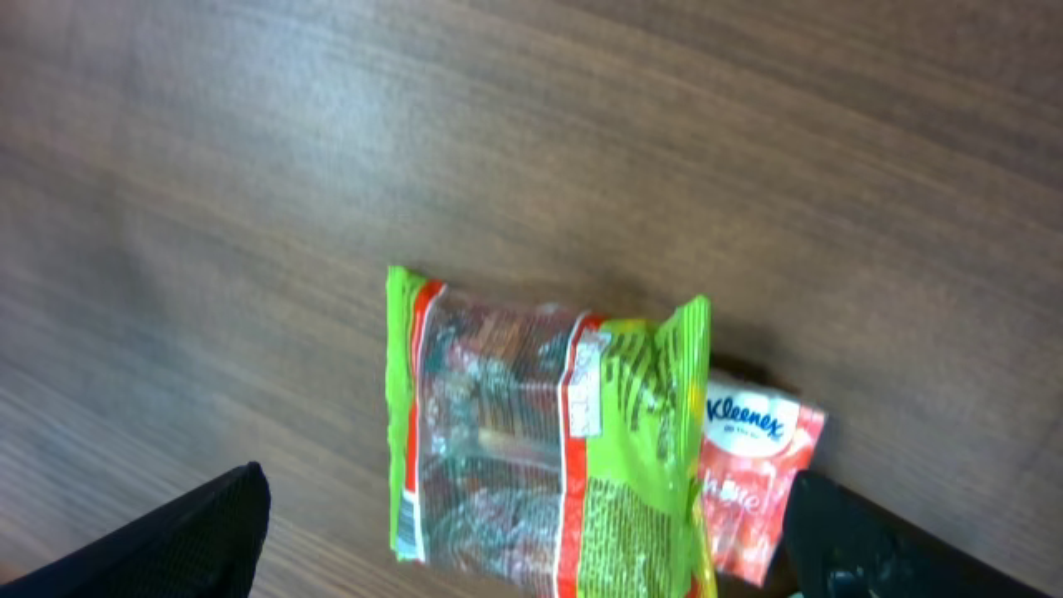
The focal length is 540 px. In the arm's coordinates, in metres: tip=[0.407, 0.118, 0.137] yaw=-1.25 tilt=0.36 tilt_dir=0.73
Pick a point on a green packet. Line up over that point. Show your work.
Green packet: at (548, 392)
Where the gripper would land: (570, 366)
Offset right in the picture ≈ -0.008 m
Offset up in the picture ≈ -0.010 m
Picture right, in the arm's axes = (cos(yaw), sin(yaw)) = (cos(-1.25), sin(-1.25)) = (0.315, -0.949)
Picture up, in the arm's axes = (-sin(yaw), cos(yaw)) = (0.949, 0.315)
Move = offset right × picture right + offset up × picture up = -0.008 × (0.315, -0.949) + (-0.010) × (0.949, 0.315) = (-0.012, 0.004) m
Target = tip + move = (0.407, 0.118) + (-0.012, 0.004) = (0.395, 0.122) m
Distance to move = √((-0.012)² + 0.004²) = 0.013 m
Lined up to begin with (within 0.02 m)? 0.013 < 0.02, so yes
